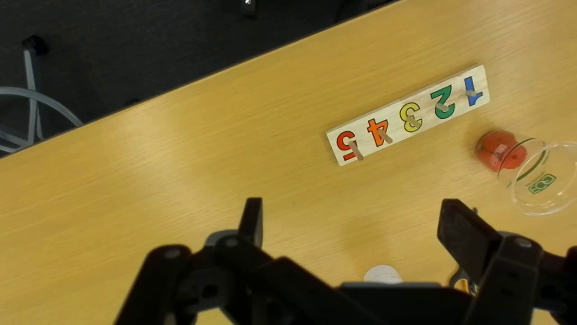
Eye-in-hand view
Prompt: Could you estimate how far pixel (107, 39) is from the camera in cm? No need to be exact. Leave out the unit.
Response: 139

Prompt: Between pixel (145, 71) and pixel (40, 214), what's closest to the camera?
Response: pixel (40, 214)

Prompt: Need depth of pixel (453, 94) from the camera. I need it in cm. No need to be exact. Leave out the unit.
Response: 43

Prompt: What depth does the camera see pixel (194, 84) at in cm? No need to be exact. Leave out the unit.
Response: 41

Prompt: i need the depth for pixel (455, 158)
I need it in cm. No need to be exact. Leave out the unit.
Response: 48

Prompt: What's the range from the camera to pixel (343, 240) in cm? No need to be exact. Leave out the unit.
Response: 53

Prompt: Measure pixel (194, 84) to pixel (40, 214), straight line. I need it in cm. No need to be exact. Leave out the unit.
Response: 30

